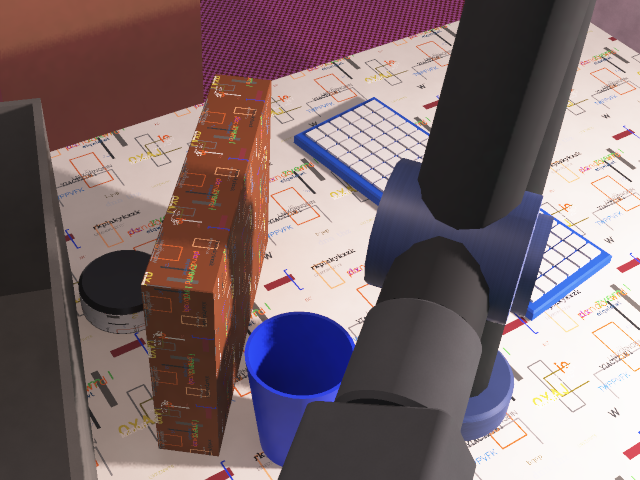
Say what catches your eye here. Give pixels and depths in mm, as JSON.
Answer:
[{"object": "box", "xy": [209, 266], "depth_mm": 683}]

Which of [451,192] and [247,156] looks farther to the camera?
[247,156]

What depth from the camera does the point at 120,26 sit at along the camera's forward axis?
2036 mm

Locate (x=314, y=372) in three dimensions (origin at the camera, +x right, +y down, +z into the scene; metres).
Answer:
(-0.005, 0.112, 0.807)

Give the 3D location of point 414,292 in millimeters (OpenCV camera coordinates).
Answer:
(50, 28, 507)

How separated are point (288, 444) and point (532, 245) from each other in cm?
25.2

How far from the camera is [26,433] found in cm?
80.6

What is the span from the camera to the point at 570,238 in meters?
1.00

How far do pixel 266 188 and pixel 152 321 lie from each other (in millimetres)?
263

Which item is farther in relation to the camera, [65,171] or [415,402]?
[65,171]

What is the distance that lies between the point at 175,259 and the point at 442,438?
30.2cm

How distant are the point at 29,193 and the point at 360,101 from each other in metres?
0.48

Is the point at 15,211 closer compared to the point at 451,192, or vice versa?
the point at 451,192

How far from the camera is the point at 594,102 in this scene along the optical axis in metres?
1.22

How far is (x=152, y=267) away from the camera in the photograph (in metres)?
0.68

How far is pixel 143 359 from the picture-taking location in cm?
87.4

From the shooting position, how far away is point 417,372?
47.1 centimetres

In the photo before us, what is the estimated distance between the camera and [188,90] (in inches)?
88.59
